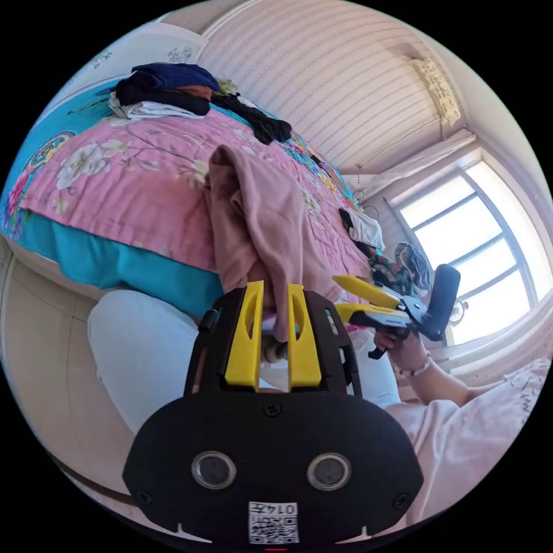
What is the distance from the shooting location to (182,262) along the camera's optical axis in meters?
0.21

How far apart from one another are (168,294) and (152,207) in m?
0.13

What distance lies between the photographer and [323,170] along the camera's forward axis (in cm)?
109.8

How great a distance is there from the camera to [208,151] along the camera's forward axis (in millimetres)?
296

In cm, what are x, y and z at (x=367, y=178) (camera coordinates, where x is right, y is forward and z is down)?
(110.9, 161.8, -130.1)

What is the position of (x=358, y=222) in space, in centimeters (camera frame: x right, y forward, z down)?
(41.5, 76.1, -31.4)

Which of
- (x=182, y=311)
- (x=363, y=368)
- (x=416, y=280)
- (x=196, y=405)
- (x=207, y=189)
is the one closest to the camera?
(x=196, y=405)

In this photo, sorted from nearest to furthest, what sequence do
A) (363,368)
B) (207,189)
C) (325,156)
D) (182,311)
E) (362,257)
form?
(182,311) < (207,189) < (363,368) < (362,257) < (325,156)

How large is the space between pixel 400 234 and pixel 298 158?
148.8 centimetres

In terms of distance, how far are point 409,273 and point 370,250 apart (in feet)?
0.87

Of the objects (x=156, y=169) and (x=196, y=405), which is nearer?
(x=196, y=405)

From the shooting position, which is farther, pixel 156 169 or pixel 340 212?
pixel 340 212

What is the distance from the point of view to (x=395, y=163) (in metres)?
1.47

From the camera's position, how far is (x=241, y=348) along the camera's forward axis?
7.2cm

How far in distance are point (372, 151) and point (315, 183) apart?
1.61m

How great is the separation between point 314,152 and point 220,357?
1.83 m

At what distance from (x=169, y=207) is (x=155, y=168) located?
10.2 centimetres

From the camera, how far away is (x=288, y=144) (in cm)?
81.2

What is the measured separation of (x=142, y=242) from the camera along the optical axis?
17.3 cm

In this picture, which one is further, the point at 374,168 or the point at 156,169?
the point at 374,168

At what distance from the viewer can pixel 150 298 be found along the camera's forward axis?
177 millimetres

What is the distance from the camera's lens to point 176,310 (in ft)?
0.66

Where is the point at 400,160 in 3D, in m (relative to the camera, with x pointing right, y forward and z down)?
(1.596, 1.404, -1.607)
